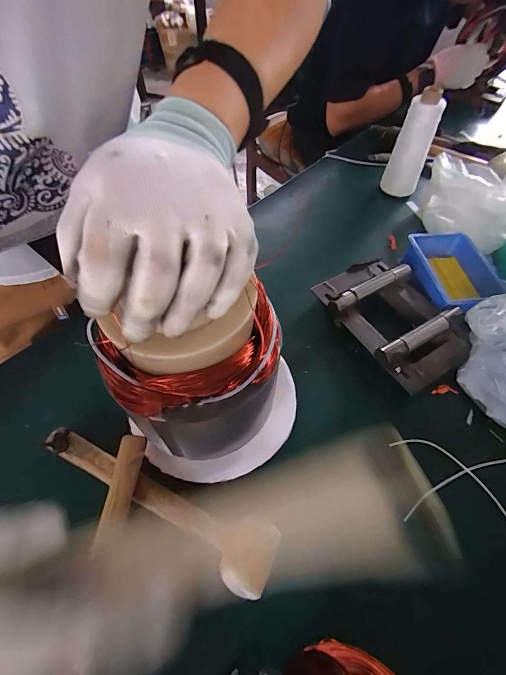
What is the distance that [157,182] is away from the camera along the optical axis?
6.21 inches

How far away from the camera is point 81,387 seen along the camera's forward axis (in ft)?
1.625

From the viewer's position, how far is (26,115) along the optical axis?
19.0cm

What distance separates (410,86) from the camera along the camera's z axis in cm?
80.2

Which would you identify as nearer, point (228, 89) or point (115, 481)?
point (228, 89)

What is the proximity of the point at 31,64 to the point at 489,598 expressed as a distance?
69.1cm

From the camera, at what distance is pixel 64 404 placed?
0.475 metres

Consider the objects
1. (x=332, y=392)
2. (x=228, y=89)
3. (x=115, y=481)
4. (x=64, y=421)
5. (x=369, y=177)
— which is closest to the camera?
(x=228, y=89)

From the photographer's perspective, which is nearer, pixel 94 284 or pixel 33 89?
pixel 94 284

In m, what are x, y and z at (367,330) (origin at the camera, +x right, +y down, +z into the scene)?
(0.154, -0.010, 0.428)

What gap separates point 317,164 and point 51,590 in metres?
0.852

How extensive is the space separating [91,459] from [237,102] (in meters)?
0.357

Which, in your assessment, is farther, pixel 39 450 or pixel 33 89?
pixel 39 450

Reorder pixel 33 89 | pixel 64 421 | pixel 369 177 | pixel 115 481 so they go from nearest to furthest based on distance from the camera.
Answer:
1. pixel 33 89
2. pixel 115 481
3. pixel 64 421
4. pixel 369 177

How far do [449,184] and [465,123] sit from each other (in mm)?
463

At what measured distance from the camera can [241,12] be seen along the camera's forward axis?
0.258 m

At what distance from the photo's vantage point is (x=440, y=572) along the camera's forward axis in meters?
0.460

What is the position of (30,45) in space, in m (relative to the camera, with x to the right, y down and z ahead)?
(-0.117, -0.153, 0.166)

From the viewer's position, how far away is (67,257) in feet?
0.588

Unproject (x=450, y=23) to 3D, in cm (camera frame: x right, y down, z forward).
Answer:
(59.9, -95.0, 96.0)

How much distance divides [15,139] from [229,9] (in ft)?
0.673

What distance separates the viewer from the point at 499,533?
412 mm

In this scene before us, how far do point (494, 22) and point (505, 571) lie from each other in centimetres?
117.8
